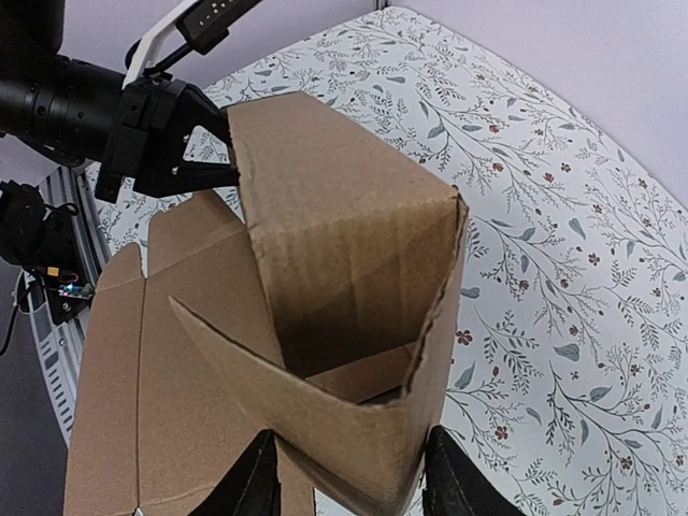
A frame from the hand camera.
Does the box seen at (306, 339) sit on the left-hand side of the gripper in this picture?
Yes
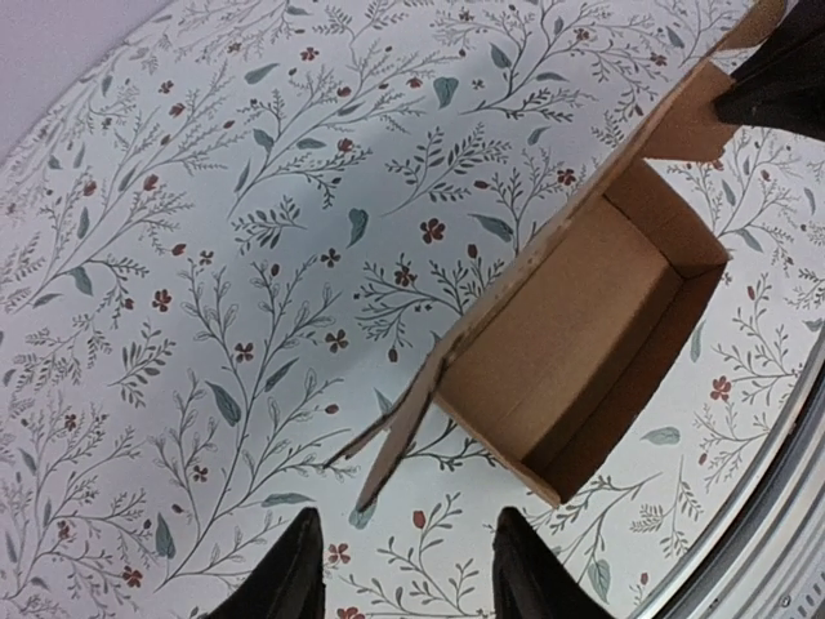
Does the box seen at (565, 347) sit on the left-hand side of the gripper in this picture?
No
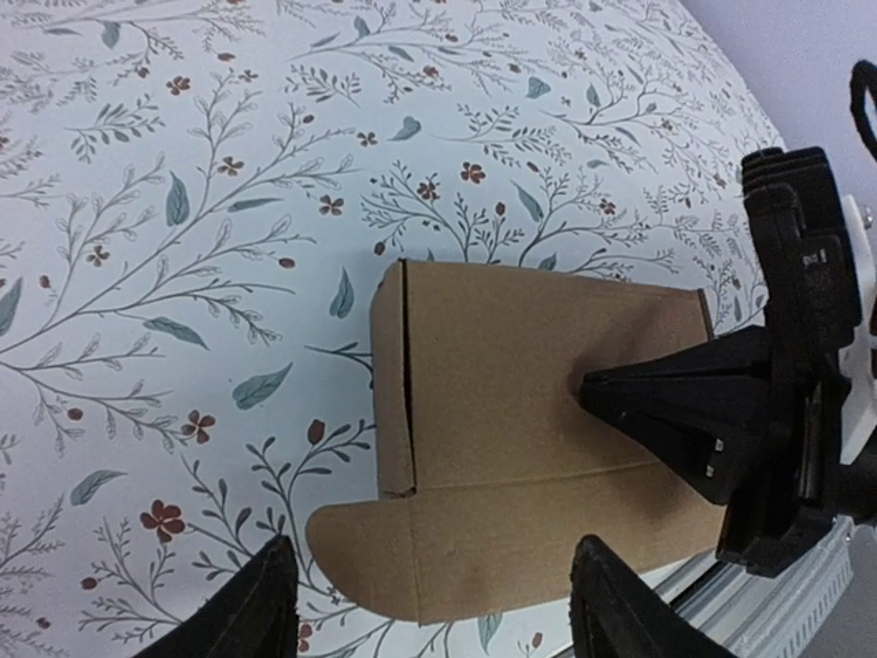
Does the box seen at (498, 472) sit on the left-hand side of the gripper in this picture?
No
